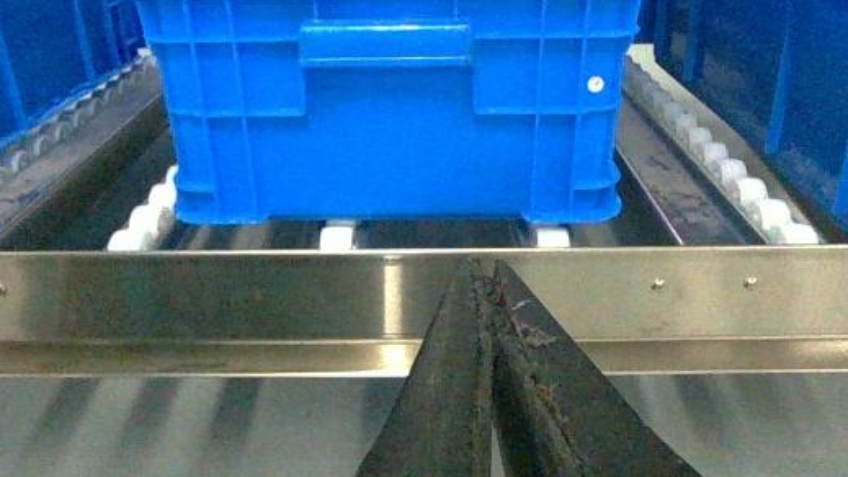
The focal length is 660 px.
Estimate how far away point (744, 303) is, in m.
0.38
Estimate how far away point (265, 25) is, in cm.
38.6
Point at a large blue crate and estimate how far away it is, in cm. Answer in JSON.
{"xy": [435, 77], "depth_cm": 39.9}
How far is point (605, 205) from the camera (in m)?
0.44
